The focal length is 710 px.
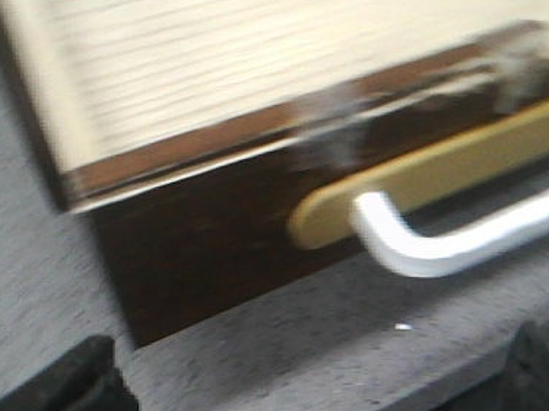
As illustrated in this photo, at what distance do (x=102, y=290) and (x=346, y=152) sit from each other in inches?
8.51

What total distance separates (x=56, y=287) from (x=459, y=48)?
0.844ft

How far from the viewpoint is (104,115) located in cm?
28.5

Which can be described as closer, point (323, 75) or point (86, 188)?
point (86, 188)

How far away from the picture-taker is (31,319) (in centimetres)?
36.5

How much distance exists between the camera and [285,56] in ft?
0.98

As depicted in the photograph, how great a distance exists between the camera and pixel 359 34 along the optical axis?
12.07 inches

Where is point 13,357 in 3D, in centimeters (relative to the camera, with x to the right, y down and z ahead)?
(-12.4, 7.3, 35.2)

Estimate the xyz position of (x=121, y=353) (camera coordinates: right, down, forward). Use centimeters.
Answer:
(-7.3, 7.1, 34.9)

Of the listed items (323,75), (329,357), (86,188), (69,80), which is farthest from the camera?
(329,357)

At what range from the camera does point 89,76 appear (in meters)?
0.30

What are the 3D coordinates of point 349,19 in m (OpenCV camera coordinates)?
(0.033, -0.081, 0.313)

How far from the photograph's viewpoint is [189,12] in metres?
0.32

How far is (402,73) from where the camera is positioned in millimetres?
190

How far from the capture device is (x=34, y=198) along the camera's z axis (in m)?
0.42

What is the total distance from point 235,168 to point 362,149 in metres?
0.04

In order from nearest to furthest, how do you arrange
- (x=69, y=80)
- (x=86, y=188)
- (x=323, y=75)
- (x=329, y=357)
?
(x=86, y=188)
(x=69, y=80)
(x=323, y=75)
(x=329, y=357)

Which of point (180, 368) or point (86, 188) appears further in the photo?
point (180, 368)

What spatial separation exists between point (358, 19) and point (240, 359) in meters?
0.17

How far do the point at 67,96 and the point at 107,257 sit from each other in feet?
0.18

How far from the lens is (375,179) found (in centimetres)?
20.6

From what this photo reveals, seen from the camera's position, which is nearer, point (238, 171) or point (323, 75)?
point (238, 171)
